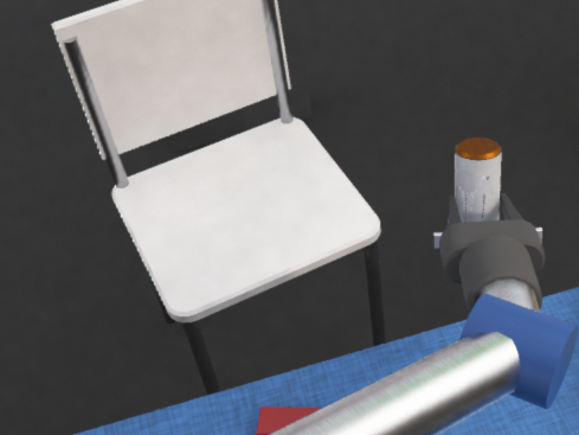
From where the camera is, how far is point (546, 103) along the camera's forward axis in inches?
102.37

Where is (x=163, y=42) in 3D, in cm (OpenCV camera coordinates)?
(-23.6, -33.1, 171.5)

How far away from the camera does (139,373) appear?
210.8 centimetres

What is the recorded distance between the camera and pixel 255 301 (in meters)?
2.216

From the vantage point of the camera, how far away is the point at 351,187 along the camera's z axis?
179.2cm

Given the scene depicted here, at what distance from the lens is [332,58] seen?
9.455 ft

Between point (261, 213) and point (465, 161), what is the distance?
0.807 metres

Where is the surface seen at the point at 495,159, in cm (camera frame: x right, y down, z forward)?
(23.4, -6.6, 100.6)

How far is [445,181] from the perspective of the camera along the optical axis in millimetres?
2425

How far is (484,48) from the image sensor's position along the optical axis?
9.265 ft

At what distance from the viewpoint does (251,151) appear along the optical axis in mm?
1908
